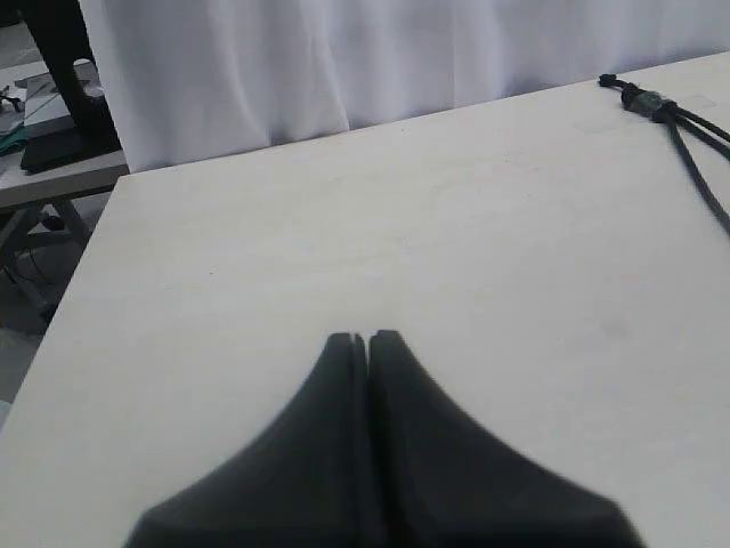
### Compared to the spot at pixel (534, 472), how much farther from the lens is the spot seen at (653, 105)?
508mm

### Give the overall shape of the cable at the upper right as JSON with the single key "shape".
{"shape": "long and thin, splitting into strands"}

### Compute the depth of the spot at pixel (462, 379) in camera coordinates.
342mm

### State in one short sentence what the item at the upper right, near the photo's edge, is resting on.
The cable is on the table.

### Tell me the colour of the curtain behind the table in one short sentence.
The curtain is white.

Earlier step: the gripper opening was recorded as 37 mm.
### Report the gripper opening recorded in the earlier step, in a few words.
37 mm

